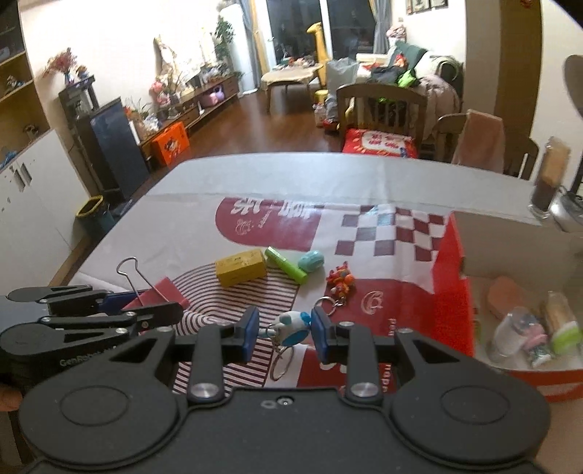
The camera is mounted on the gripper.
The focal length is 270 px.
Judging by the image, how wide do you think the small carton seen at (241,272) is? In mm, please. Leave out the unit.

44

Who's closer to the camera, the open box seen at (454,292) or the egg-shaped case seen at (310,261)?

open box

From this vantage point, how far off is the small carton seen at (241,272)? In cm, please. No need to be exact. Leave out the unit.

38

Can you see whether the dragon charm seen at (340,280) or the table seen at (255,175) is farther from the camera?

table

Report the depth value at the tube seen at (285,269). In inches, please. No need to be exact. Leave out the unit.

15

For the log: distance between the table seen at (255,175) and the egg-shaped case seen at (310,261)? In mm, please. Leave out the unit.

314

